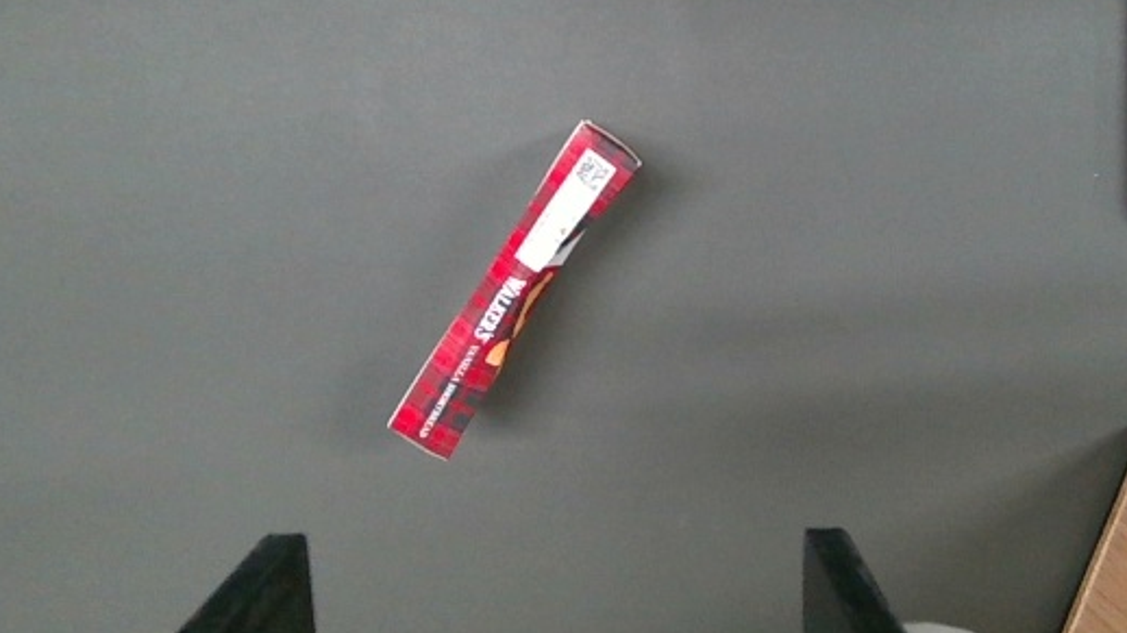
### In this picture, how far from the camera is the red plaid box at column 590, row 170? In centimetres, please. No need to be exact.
49 cm

